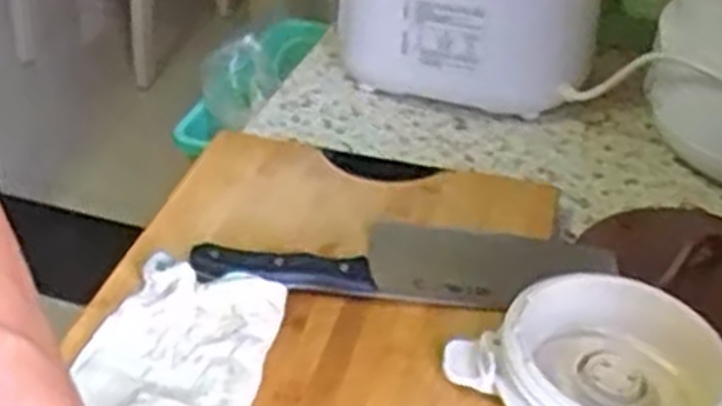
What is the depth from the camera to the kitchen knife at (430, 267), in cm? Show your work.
Edge pixels: (190, 253), (616, 272)
Actual span across the line of sight ≈ 30.1 cm
Span in the image = √((616 − 190)² + (272 − 253)²) = 426 px
Focal length ≈ 1020 px
Depth = focal length × actual span ÷ span in the image = 1020 × 30.1 ÷ 426 = 72.1 cm
